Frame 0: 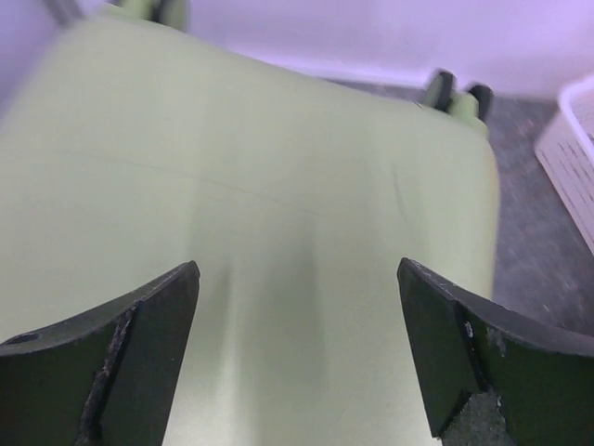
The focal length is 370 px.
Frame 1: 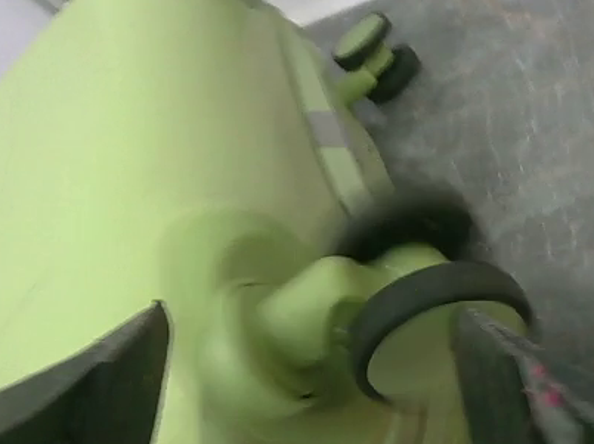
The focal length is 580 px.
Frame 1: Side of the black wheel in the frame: right.
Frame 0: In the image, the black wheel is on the right.
